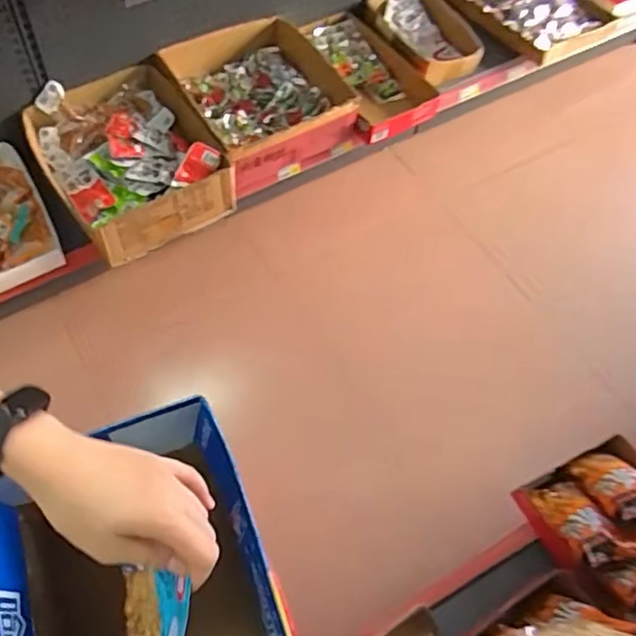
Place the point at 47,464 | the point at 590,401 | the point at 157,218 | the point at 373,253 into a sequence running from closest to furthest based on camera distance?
the point at 47,464 → the point at 157,218 → the point at 590,401 → the point at 373,253

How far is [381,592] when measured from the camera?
127.7cm

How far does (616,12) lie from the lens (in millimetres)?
1712

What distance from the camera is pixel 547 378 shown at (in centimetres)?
143.4

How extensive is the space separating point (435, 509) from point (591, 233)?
79.3 cm

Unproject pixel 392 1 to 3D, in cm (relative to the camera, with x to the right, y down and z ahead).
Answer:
(17.6, -80.3, 157.7)

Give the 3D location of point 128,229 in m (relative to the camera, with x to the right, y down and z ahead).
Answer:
(-0.382, -0.177, 1.170)

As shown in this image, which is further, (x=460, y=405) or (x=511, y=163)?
(x=511, y=163)

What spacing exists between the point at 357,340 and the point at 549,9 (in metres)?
0.997

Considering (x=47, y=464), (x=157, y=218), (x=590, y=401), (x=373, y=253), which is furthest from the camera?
(x=373, y=253)

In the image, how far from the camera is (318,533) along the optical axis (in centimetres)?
136.5

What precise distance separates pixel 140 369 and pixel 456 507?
2.543 ft

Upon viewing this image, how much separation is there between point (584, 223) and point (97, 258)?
1193 millimetres

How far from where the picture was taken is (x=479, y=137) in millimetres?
1673

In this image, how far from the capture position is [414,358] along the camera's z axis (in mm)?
1500

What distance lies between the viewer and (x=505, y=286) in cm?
156.6

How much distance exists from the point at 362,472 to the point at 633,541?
554mm

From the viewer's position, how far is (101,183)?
124.5 centimetres

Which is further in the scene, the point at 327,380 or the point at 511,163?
the point at 511,163

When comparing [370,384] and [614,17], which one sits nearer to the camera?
[370,384]

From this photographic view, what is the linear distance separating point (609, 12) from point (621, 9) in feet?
0.124

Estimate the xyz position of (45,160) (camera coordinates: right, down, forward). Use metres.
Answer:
(-0.612, -0.352, 1.283)

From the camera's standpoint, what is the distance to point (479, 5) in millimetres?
1672
